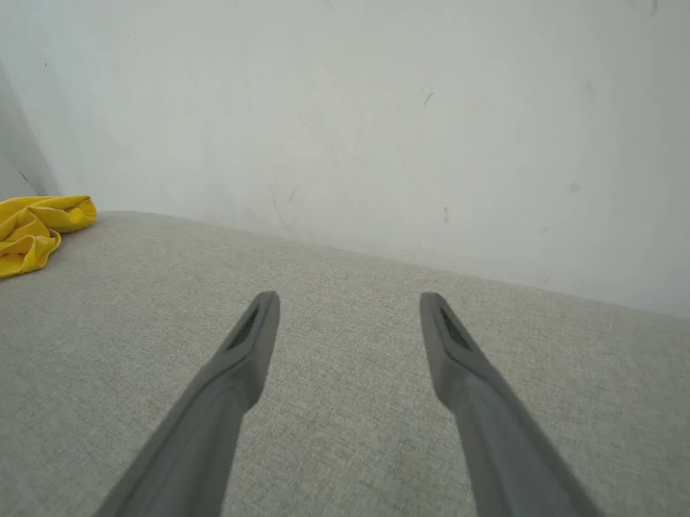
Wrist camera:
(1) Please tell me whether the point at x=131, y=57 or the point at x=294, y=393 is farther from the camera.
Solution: the point at x=131, y=57
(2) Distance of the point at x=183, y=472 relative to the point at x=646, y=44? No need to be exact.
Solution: 373 mm
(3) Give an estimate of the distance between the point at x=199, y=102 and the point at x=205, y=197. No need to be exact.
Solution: 171 mm
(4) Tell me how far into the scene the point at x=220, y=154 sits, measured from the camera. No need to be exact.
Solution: 567 mm
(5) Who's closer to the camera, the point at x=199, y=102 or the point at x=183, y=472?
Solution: the point at x=183, y=472
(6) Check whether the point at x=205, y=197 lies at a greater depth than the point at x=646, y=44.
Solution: yes
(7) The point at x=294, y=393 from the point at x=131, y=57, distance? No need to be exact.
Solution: 628 mm
